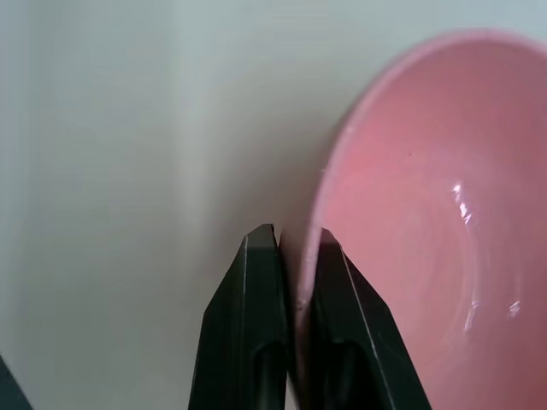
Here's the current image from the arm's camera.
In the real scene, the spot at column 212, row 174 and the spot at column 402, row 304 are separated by 10 cm, point to point.
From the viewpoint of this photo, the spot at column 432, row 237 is 13 cm away.
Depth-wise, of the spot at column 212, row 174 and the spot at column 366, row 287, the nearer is the spot at column 366, row 287.
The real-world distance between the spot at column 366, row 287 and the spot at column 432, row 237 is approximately 8 cm.
